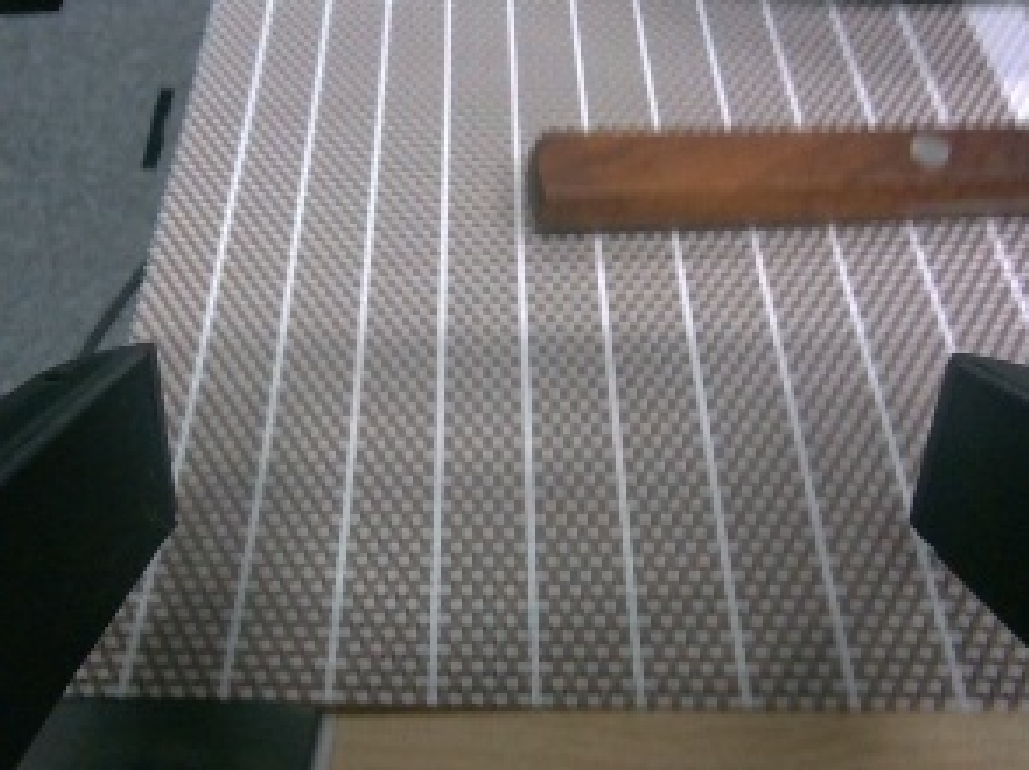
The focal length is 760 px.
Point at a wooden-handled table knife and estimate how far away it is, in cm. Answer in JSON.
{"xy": [617, 183], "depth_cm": 11.7}
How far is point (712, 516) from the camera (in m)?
0.104
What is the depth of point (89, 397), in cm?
7.4
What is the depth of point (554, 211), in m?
0.119
